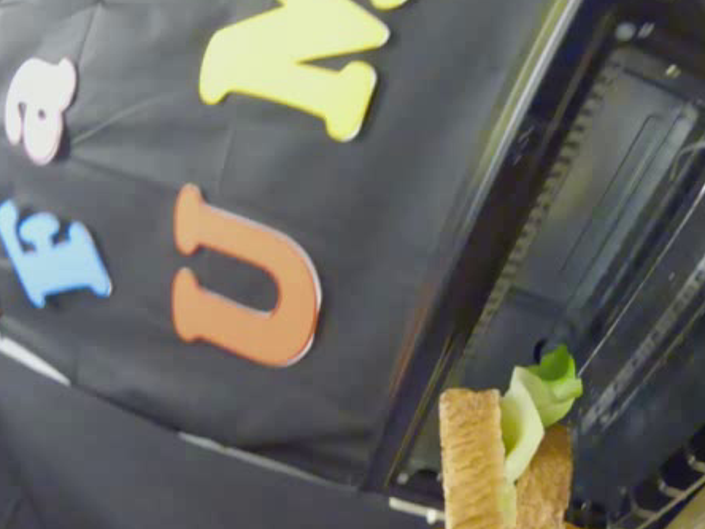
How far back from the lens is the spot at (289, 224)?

0.728 meters.

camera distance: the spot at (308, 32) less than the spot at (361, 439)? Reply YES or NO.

YES.

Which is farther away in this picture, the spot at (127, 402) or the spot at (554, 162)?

The spot at (127, 402).

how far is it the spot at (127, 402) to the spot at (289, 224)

0.653 meters.

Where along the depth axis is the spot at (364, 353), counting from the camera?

0.766 meters.

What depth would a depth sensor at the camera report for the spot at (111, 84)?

0.753 meters.

